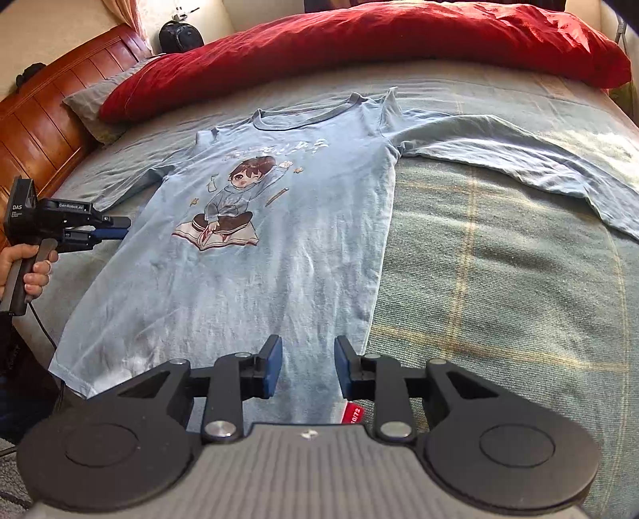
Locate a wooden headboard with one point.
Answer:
[44,120]

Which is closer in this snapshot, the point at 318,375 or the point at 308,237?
the point at 318,375

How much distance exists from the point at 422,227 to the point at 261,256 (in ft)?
0.462

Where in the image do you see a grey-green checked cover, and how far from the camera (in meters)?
(499,280), 0.187 meters

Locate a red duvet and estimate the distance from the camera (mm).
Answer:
(360, 44), 523 mm

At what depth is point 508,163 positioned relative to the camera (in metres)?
0.248

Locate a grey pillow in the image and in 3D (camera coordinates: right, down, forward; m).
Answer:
(92, 104), at (-0.981, -0.769, 0.905)

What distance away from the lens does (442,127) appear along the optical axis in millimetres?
300

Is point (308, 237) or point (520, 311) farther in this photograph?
point (308, 237)

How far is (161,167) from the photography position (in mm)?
461

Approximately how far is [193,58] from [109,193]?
2.178 feet

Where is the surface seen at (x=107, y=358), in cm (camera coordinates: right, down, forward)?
(-21.1, 8.7, 25.0)

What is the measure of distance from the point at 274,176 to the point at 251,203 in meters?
0.046

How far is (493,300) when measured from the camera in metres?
0.181

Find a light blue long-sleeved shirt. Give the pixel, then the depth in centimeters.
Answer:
(256, 240), 27.8 centimeters

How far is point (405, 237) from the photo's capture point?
23.0 centimetres

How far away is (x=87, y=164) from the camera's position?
880 millimetres

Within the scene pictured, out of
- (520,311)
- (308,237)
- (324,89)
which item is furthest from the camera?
(324,89)

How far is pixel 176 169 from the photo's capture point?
1.436 ft

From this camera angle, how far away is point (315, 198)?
286 mm

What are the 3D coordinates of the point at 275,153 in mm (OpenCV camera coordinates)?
(-45, -161, 371)

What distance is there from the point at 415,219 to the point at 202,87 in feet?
2.669
